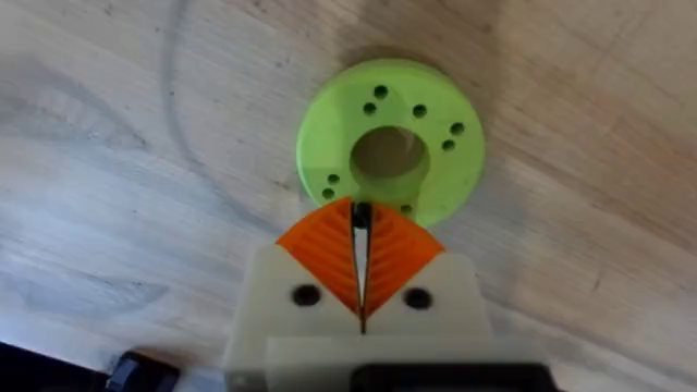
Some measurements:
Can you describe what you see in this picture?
My gripper with orange ribbed fingers is over the edge of a flat green ring with small holes in it, which lies on a wooden surface.
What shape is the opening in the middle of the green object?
The opening is round.
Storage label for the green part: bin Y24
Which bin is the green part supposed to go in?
Bin Y24.
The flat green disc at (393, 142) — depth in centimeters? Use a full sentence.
The distance from the camera to the flat green disc at (393, 142) is 20.2 cm.
